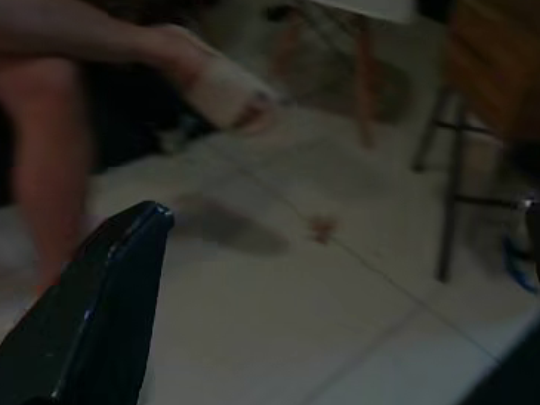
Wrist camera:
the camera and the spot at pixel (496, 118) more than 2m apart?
No
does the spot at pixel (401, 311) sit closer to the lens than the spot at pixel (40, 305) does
No
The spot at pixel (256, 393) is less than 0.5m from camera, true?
No
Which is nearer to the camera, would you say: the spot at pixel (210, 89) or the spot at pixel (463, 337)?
The spot at pixel (210, 89)
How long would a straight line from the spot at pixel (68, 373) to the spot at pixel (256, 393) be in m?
0.971m
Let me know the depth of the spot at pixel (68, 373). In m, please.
0.072m
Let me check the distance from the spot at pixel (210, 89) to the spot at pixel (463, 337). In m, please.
0.652m
